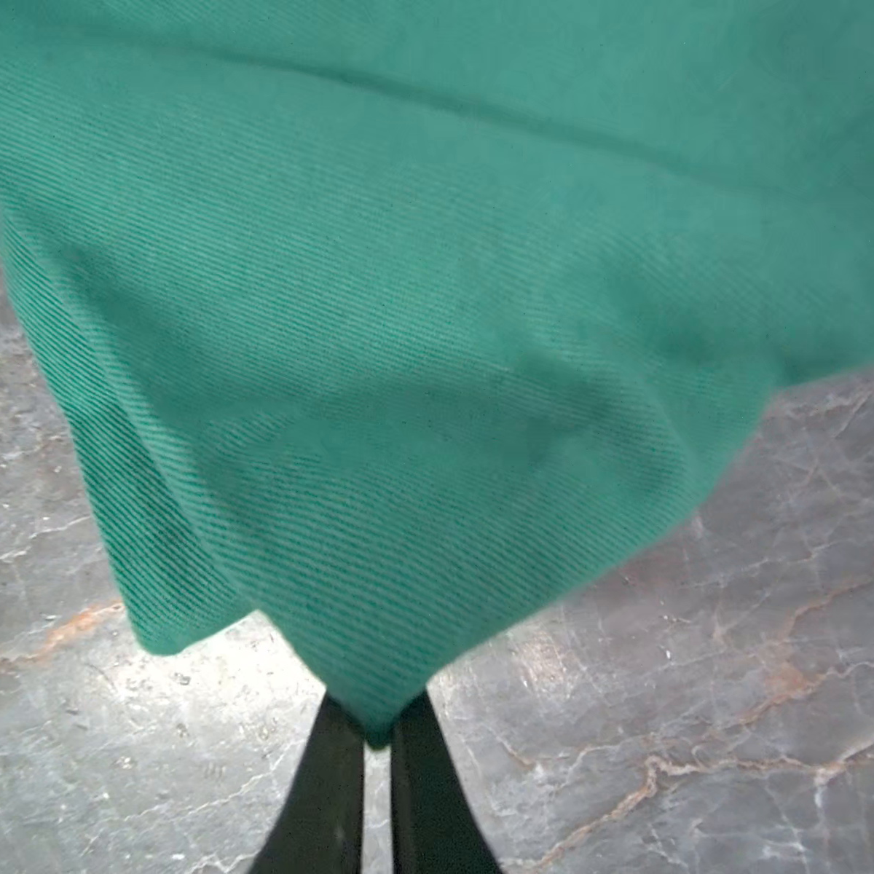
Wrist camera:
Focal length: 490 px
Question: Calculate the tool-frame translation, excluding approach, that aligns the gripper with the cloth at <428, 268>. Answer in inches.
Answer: right 0.5 inches, then up 2.5 inches

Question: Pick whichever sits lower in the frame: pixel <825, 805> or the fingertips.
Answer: pixel <825, 805>

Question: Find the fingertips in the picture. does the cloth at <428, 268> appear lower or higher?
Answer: higher

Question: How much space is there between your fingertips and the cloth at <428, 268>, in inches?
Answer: about 3.7 inches

